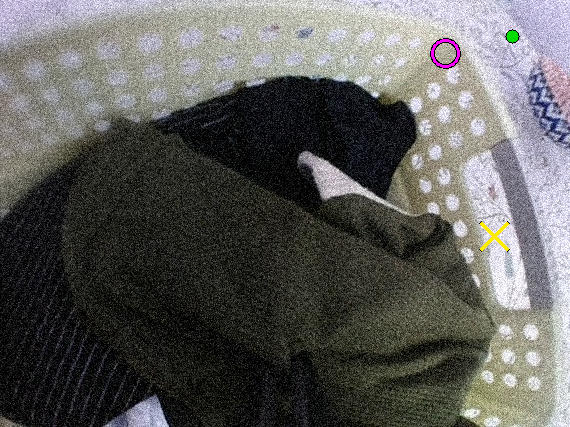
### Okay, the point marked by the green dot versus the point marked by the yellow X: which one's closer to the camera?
point marked by the yellow X

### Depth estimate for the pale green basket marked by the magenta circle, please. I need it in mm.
123

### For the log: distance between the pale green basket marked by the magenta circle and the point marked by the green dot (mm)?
375

